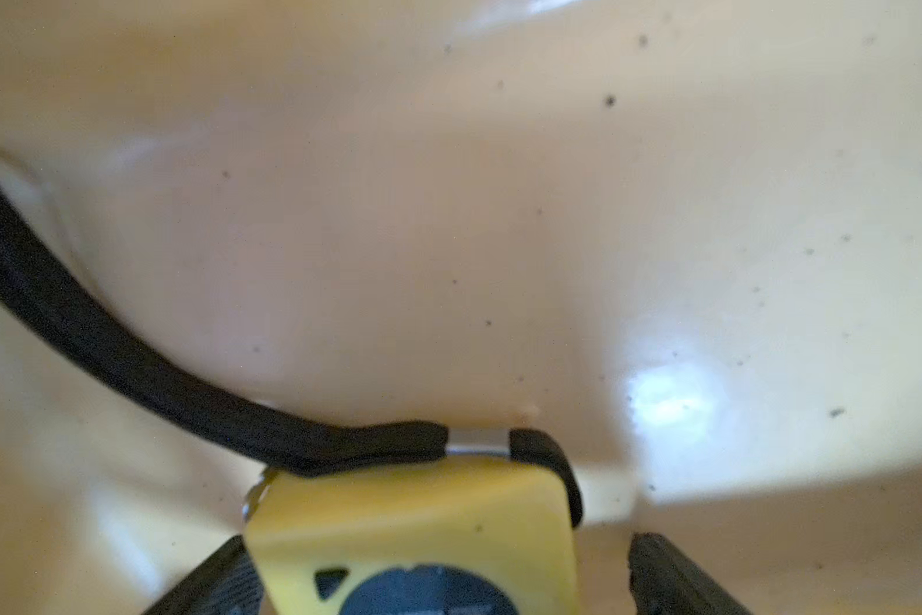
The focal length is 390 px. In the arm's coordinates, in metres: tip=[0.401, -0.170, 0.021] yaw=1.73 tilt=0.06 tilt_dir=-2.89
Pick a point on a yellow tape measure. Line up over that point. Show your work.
Yellow tape measure: at (418, 582)
Spot straight below the gripper: (436, 563)
Offset right in the image: about -0.004 m
Offset up in the image: about 0.015 m, after correcting for the viewing angle (in raw pixels, the point is below the landing spot)
Image right, in the arm's axes = (cos(yaw), sin(yaw)) = (cos(1.73), sin(1.73)) = (-0.159, 0.987)
Image up, in the arm's axes = (-sin(yaw), cos(yaw)) = (-0.987, -0.159)
Move = offset right * image right + offset up * image up = -0.004 * (-0.159, 0.987) + 0.015 * (-0.987, -0.159) = (-0.014, -0.006) m
New position = tip + move = (0.401, -0.170) + (-0.014, -0.006) = (0.387, -0.176) m
Distance to move = sqrt((-0.014)^2 + (-0.006)^2) = 0.015 m
Lined up already (within 0.02 m)? 0.015 < 0.02, so yes
